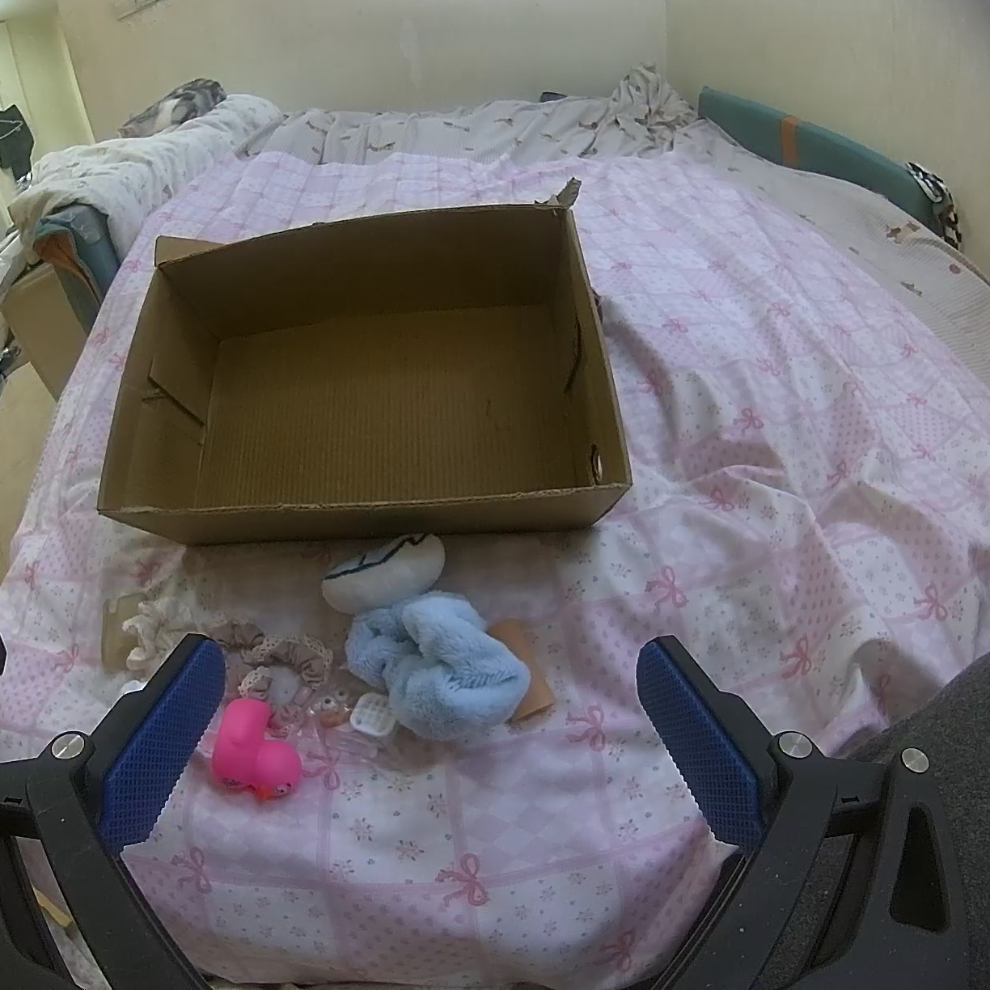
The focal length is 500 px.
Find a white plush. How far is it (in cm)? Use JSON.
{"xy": [386, 574], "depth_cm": 23.5}
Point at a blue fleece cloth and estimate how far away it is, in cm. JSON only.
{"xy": [437, 667], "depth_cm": 19.5}
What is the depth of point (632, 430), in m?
0.345
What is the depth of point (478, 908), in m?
0.157
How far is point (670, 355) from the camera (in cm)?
36.1
